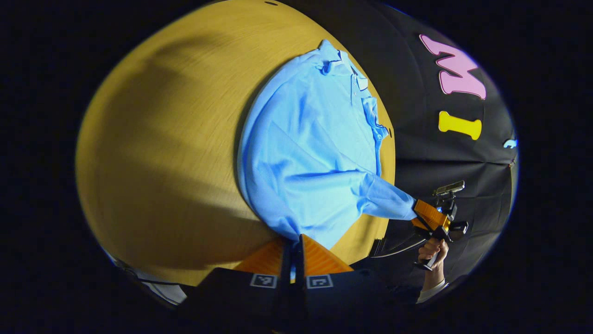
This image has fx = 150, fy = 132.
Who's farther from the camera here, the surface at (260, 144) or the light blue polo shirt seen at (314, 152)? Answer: The light blue polo shirt seen at (314, 152)
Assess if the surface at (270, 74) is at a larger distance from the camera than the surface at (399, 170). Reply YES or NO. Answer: NO
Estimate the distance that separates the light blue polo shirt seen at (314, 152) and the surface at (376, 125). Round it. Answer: 27 cm
